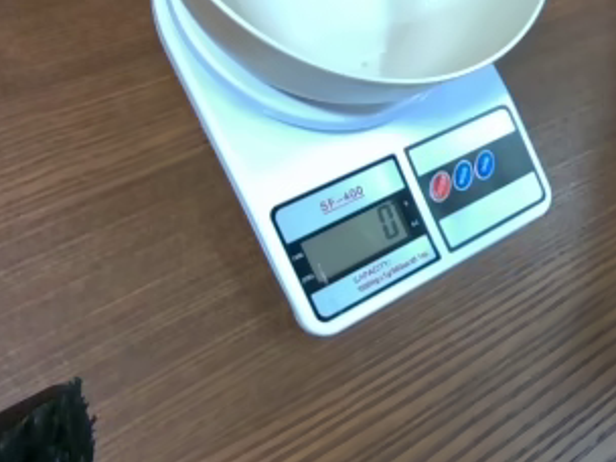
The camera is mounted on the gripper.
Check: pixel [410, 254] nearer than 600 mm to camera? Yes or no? Yes.
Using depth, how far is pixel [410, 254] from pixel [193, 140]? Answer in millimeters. About 113 mm, straight-line.
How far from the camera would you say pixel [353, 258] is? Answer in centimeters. About 29.8 cm.
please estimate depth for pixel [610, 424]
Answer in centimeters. Somewhere near 33.2 cm.
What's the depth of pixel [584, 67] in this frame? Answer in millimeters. About 376 mm.
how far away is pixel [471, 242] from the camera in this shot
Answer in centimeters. 31.7 cm or so.
